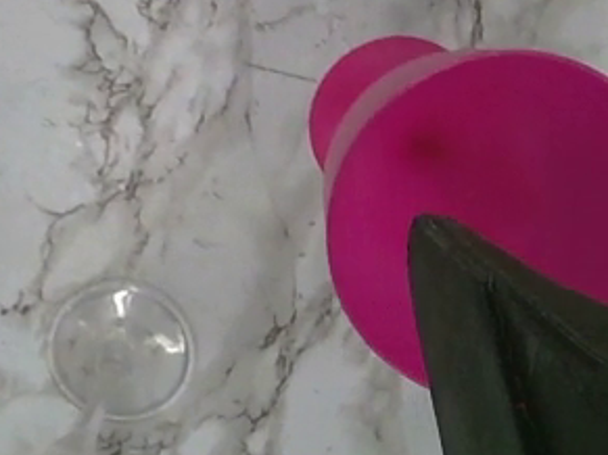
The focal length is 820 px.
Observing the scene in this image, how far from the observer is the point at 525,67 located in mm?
180

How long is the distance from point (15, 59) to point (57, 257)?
0.09 metres

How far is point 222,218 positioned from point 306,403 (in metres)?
0.10

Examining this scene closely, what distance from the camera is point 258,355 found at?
14.92 inches

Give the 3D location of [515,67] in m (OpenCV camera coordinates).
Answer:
(0.046, -0.035, 0.180)

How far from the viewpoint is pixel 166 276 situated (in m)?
0.37

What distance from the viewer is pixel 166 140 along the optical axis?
350 millimetres

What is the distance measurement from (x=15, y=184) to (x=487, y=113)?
9.40 inches

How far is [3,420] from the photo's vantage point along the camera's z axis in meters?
0.39

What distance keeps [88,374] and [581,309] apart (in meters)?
0.31

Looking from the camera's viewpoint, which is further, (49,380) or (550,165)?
(49,380)

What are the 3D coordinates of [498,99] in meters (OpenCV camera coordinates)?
(0.043, -0.029, 0.184)

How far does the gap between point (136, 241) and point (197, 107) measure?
6.6cm

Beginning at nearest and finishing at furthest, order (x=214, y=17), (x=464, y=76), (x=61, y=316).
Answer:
(x=464, y=76) → (x=214, y=17) → (x=61, y=316)

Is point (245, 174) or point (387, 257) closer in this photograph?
point (387, 257)

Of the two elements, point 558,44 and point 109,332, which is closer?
point 558,44

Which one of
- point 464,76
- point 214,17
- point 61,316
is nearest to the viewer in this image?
point 464,76

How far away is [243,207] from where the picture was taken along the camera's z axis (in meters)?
0.36

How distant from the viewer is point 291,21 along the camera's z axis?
0.34 m

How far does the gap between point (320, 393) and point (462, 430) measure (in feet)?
0.87

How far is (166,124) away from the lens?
34.8 centimetres

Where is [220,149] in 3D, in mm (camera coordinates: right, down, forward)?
(-36, -34, 352)

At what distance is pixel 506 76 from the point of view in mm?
181
